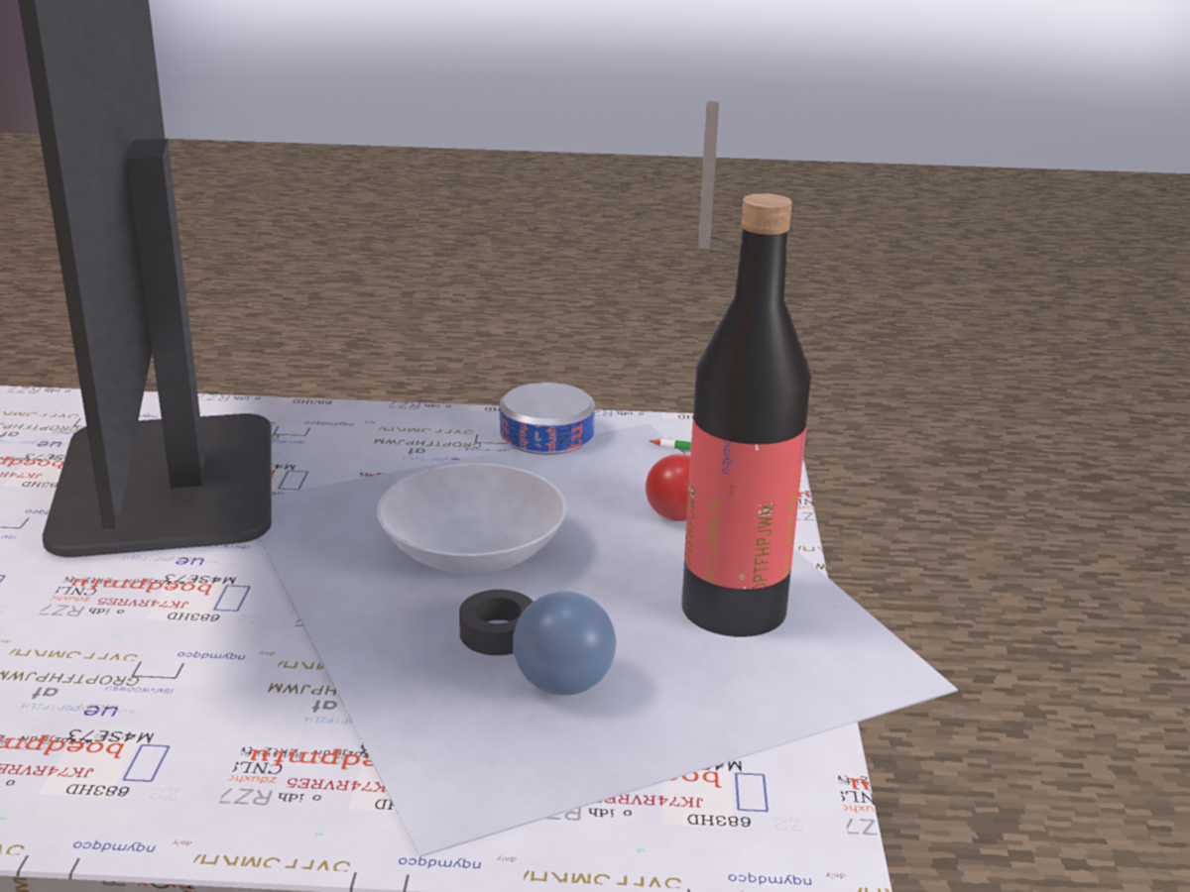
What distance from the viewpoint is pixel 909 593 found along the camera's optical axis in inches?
101.55

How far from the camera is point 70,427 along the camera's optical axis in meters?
1.218

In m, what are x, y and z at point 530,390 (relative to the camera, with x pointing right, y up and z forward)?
(-0.059, 0.051, 1.226)

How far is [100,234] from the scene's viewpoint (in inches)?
33.00

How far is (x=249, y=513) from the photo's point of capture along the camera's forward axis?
1064 mm

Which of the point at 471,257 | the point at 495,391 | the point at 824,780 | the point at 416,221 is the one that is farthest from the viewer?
the point at 416,221

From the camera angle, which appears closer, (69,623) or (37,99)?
(37,99)

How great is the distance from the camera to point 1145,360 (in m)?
3.643

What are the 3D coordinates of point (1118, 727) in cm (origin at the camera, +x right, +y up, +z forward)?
(85.8, -46.3, 222.7)

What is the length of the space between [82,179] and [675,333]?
3.000 meters

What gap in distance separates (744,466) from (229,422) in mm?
533

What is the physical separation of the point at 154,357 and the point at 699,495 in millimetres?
442

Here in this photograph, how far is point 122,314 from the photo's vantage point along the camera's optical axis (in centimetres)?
90.8

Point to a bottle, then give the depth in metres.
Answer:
(748, 443), 0.879 metres

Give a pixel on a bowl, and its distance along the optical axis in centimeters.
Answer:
[472,516], 107.6 centimeters

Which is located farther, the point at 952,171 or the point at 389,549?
the point at 952,171

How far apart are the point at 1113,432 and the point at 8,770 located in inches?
114.43

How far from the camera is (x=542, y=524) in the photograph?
104.7 centimetres

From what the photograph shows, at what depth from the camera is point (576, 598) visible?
865 millimetres
